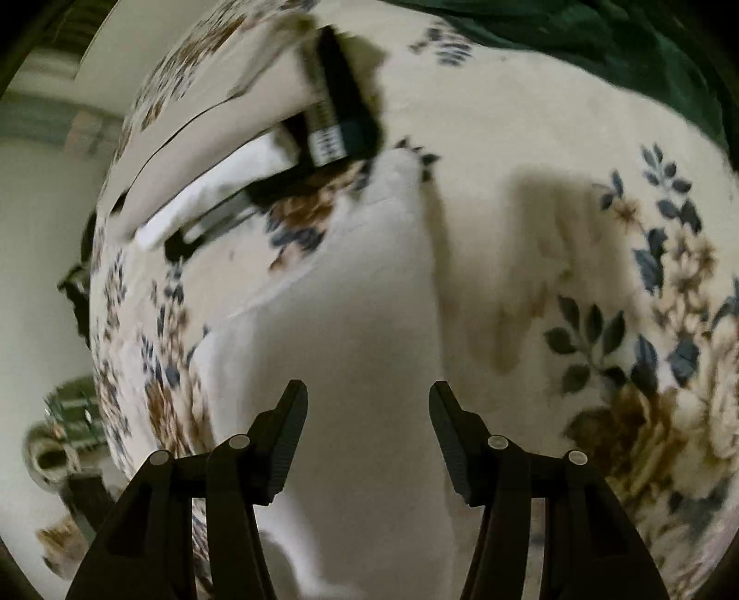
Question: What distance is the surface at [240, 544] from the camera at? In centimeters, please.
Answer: About 3.7 cm.

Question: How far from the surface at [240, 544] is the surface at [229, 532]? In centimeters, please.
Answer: roughly 0.4 cm

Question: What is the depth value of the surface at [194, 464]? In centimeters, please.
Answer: The surface at [194, 464] sits about 6.2 cm away.

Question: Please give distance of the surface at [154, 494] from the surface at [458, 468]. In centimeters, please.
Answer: Estimated: 8.1 cm.

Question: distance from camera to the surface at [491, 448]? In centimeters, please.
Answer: It's roughly 6.5 cm from the lens.

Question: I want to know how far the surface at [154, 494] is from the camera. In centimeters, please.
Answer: Its depth is about 4.5 cm.

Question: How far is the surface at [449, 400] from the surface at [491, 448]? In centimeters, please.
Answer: About 2.7 cm apart.

